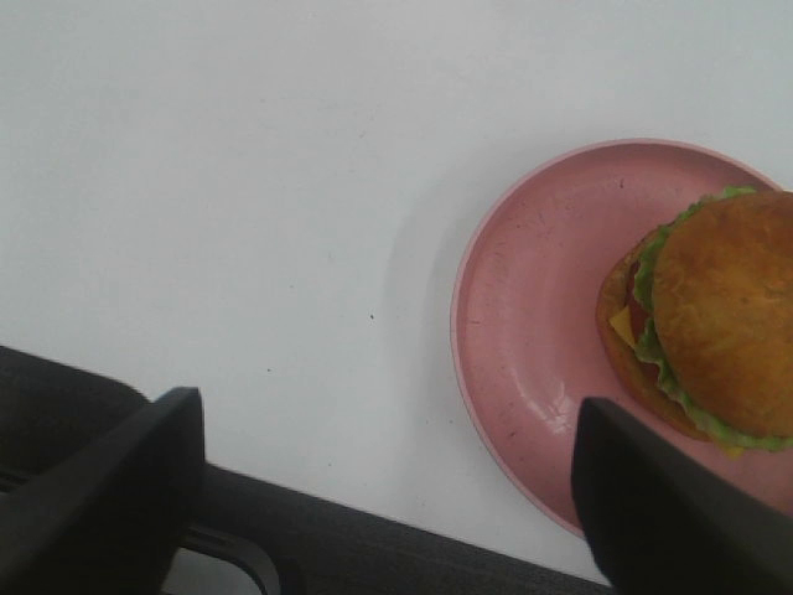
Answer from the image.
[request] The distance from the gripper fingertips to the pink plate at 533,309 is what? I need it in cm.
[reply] About 21.2 centimeters.
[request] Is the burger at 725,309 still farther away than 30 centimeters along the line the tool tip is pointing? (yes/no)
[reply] No.
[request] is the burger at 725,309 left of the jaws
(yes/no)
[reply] No.
